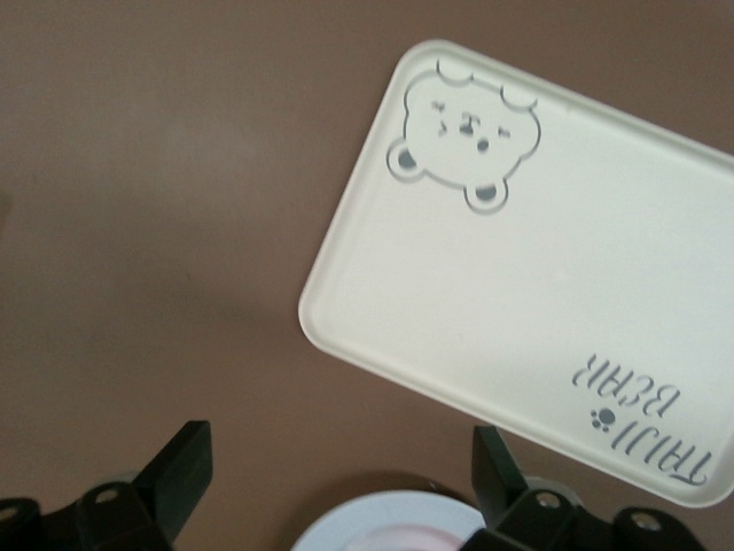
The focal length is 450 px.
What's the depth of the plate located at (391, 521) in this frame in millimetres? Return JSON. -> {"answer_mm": 364}
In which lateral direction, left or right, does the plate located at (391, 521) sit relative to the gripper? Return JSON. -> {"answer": "right"}
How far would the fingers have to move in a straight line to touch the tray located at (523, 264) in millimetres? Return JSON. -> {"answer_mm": 251}
